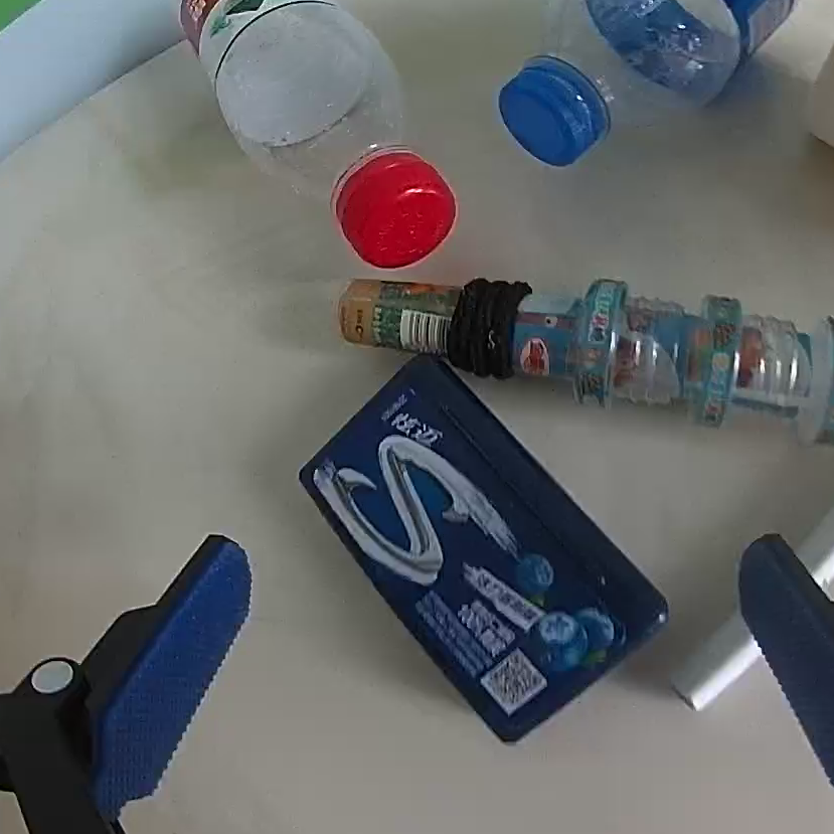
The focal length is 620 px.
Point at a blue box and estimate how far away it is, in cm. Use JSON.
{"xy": [522, 600], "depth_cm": 14.1}
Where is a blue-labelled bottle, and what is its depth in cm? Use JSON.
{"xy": [651, 28], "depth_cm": 16.1}
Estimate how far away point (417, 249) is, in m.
0.172
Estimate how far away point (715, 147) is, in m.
0.204
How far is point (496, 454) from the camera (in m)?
0.154
